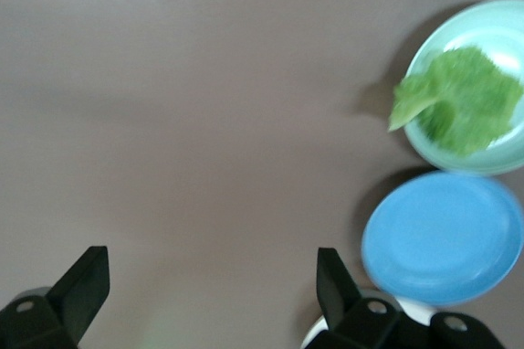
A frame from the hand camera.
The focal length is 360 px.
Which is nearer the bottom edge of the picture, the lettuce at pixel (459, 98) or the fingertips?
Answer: the fingertips
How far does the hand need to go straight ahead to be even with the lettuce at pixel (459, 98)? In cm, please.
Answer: 24.4 centimetres
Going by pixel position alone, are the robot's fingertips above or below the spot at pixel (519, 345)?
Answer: above
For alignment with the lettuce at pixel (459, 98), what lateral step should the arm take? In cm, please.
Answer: 26.6 centimetres to the right
